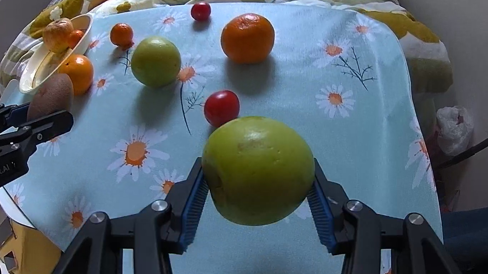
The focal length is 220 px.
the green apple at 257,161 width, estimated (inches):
2
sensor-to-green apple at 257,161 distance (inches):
3
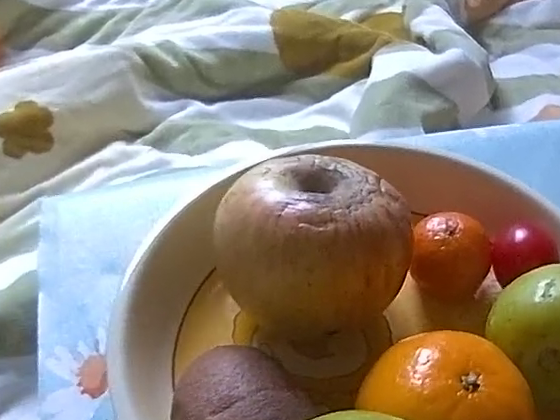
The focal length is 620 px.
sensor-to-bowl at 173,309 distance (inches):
10
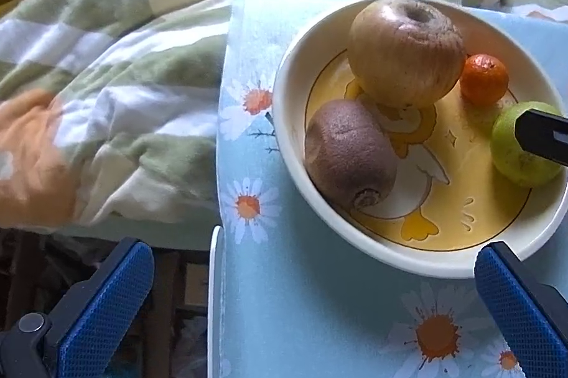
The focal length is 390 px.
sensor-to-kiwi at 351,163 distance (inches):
7
